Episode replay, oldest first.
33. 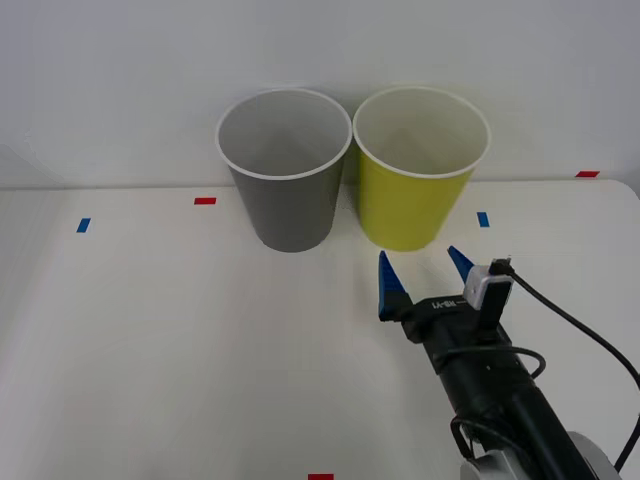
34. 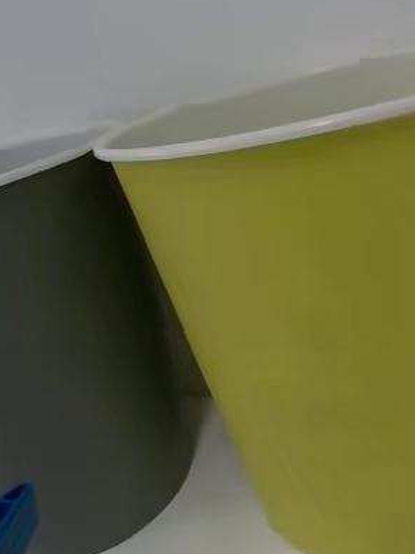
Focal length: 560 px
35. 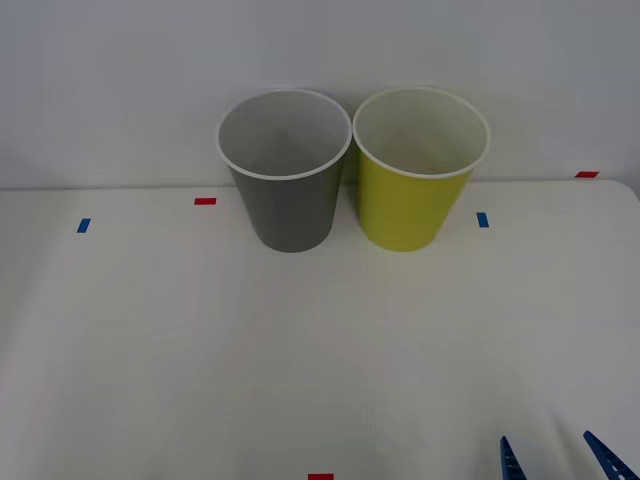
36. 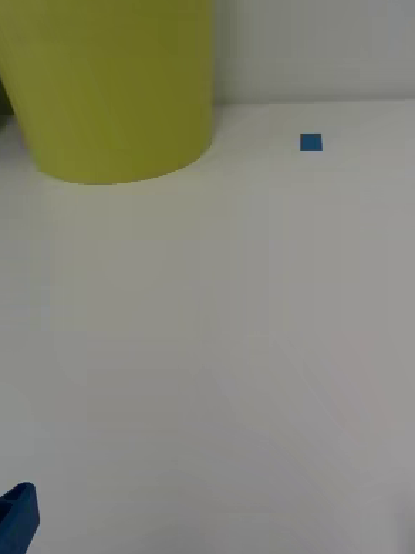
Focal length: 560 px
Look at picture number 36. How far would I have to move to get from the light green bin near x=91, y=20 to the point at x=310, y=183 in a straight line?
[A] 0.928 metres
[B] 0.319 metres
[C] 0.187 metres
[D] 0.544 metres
[C]
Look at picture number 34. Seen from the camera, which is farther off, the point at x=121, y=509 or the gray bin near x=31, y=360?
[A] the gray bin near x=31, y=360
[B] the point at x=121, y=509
[B]
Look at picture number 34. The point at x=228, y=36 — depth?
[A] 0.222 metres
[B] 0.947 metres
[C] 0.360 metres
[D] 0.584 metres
[C]
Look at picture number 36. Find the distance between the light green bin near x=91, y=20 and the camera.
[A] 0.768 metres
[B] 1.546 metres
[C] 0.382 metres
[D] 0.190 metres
[C]
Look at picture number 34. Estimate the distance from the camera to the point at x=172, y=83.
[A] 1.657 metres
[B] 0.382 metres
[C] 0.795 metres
[B]
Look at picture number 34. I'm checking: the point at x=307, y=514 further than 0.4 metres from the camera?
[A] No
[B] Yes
[A]
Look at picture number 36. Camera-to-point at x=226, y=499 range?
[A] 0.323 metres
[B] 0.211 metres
[B]
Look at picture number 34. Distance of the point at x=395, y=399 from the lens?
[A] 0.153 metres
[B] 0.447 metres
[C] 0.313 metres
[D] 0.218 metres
[D]
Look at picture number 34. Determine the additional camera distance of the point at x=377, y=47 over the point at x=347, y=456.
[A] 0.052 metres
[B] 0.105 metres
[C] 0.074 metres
[B]
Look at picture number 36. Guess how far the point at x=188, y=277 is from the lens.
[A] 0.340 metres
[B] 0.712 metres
[A]
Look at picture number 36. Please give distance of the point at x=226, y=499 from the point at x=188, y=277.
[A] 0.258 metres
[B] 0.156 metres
[B]
